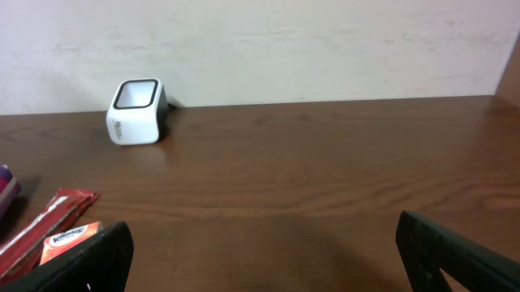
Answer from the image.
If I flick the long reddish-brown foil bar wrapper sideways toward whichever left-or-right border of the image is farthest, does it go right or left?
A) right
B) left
A
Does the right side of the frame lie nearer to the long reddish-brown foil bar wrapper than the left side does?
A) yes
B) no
B
